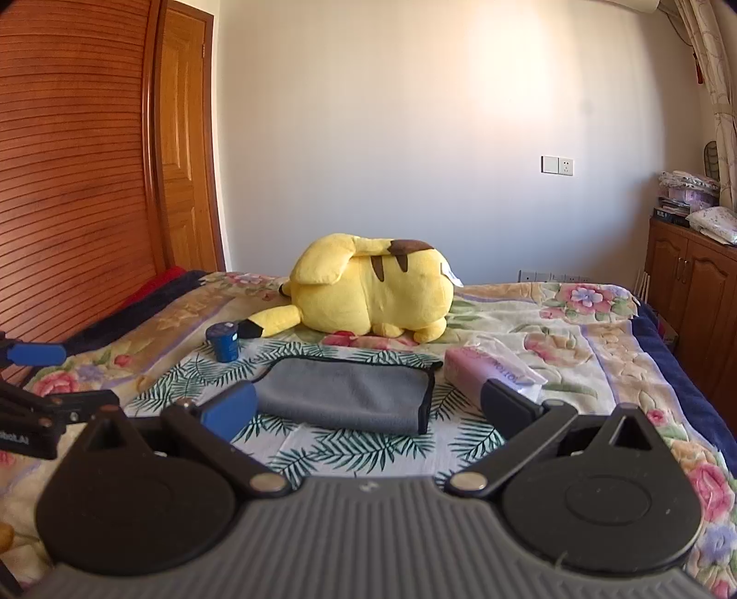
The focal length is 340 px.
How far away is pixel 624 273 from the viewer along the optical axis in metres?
1.47

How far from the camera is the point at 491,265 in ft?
5.52

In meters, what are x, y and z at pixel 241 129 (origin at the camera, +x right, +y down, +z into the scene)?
(-0.762, -1.019, 1.729)

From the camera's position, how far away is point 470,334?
2.499 ft

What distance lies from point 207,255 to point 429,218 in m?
1.29

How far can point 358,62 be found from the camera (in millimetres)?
1454

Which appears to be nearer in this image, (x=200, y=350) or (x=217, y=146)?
(x=200, y=350)

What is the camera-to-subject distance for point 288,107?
162.4 cm

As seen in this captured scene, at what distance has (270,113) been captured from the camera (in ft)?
5.44

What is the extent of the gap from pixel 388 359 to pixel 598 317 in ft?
1.96

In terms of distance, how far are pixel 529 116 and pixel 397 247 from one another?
121.4 centimetres

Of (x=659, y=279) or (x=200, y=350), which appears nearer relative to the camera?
(x=200, y=350)

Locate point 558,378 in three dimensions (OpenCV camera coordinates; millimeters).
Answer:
(361, 146, 572)

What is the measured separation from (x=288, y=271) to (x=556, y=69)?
6.216 ft

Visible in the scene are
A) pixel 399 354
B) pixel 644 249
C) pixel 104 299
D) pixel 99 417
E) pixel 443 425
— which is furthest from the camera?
pixel 644 249

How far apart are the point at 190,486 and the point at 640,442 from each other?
0.10 meters

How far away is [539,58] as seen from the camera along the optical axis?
1.22 meters

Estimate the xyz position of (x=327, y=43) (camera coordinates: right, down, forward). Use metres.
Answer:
(-0.231, -1.391, 1.437)

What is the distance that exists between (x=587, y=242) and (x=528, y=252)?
1.105 ft

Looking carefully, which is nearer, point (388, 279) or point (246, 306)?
point (388, 279)

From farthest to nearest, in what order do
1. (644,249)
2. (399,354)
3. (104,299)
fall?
(644,249) → (104,299) → (399,354)

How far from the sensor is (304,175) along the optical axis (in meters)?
1.75

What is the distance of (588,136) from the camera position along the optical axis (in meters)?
1.29
